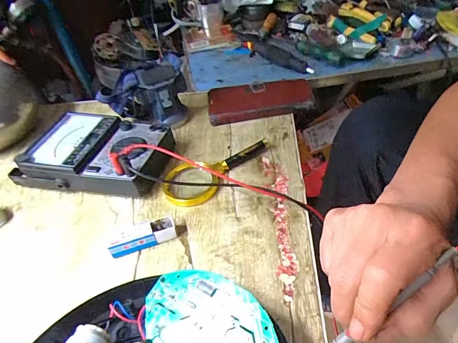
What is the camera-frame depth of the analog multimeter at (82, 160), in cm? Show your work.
Edges: (18, 154), (165, 169)
Physical size across the line of sight: about 19.6 cm
Size in pixels = sqrt((165 - 18)^2 + (169 - 154)^2) = 148 px
Focal length: about 350 px
Distance from the camera = focal length * physical size / size in pixels = 350 * 19.6 / 148 = 46.4 cm
